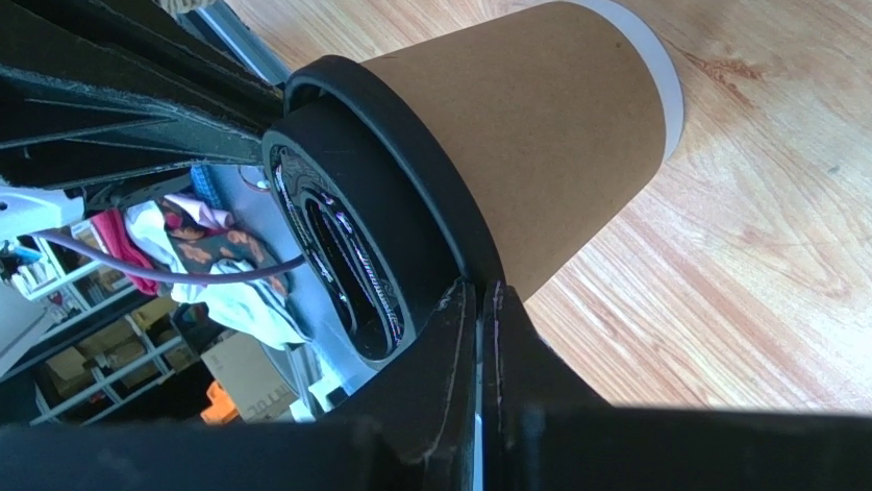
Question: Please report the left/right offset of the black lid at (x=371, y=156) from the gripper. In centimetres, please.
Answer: 2.2 centimetres left

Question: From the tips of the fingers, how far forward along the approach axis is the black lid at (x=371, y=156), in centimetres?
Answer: 1.8 centimetres

